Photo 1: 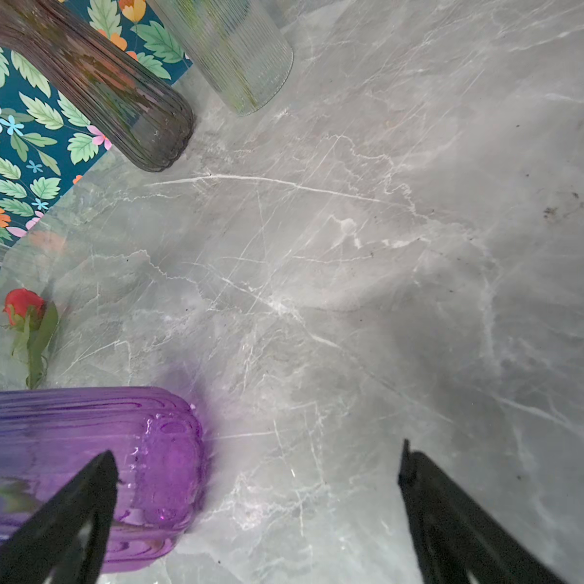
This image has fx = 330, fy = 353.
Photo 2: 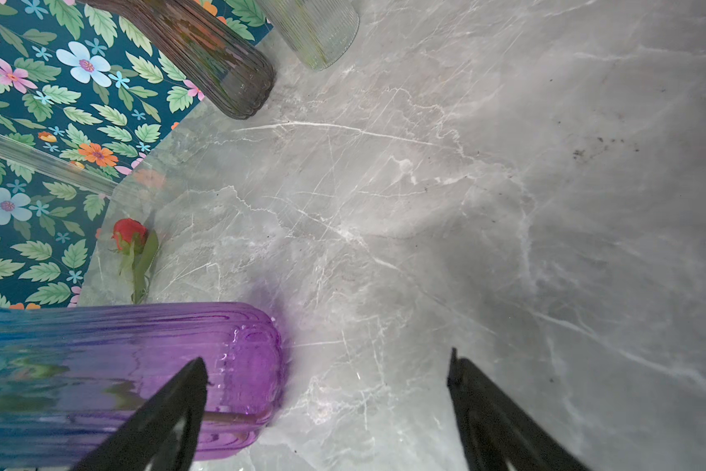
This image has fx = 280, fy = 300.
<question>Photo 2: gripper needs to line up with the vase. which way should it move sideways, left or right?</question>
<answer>Left.</answer>
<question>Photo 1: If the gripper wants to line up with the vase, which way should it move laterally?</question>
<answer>Left.</answer>
